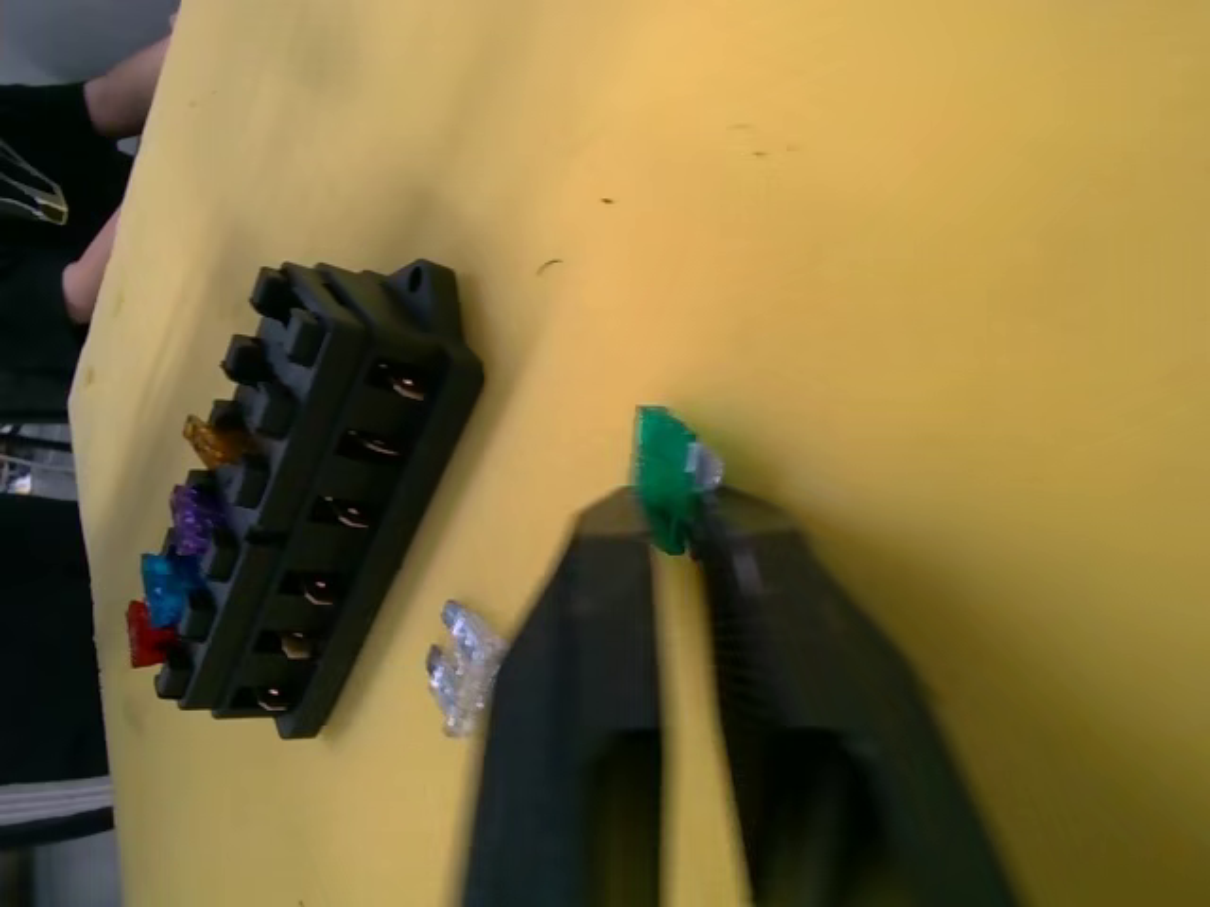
How wide is the green fuse where the fingers would close on it?
Somewhere near 12mm.

Estimate the actual length of the green fuse.
Around 18mm long.

What's the range from the camera to the green fuse?
97mm.

